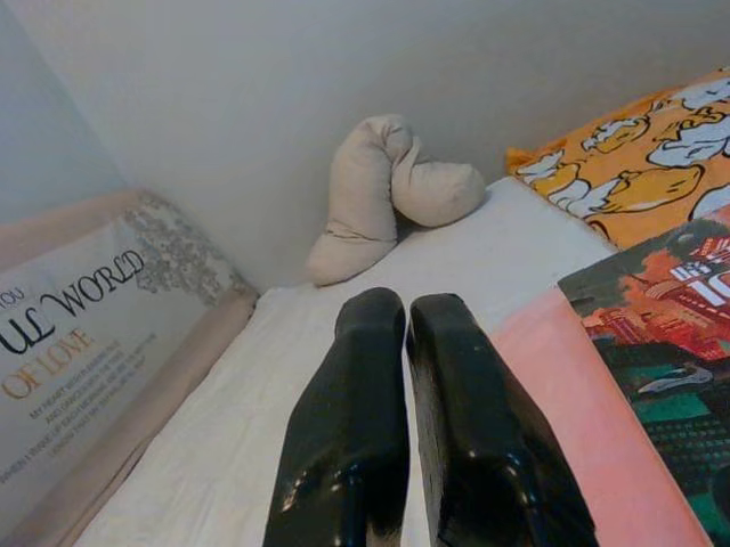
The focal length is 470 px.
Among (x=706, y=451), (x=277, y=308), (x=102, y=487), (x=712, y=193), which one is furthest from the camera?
(x=277, y=308)

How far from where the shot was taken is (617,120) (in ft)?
3.210

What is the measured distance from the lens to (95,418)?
777mm

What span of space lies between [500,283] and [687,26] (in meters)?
0.830

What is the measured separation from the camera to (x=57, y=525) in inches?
25.46

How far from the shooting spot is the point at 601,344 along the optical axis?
21.8 centimetres

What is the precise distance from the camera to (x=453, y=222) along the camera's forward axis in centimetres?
100.9

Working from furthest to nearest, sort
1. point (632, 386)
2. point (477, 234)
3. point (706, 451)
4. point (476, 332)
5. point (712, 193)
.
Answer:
point (477, 234)
point (712, 193)
point (632, 386)
point (706, 451)
point (476, 332)

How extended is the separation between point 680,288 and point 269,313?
974 millimetres

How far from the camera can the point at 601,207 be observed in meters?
0.673

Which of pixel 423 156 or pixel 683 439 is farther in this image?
pixel 423 156

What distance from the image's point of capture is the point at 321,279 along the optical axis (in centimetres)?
106.0

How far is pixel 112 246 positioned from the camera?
1.001m

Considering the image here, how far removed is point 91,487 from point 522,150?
44.01 inches

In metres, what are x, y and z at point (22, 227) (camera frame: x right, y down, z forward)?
(-0.643, -0.087, 0.850)

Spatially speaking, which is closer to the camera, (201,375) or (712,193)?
(712,193)

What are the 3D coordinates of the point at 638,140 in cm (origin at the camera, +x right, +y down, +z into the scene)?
(49.2, -24.5, 84.1)

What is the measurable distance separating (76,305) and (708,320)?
95.7cm

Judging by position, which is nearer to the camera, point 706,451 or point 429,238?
point 706,451

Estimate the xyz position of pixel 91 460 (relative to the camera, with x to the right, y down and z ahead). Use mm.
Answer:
(-444, 299, 735)

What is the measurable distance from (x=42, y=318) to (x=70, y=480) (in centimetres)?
27.6

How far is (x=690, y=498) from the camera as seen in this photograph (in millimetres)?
143

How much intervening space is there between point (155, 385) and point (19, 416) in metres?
0.241
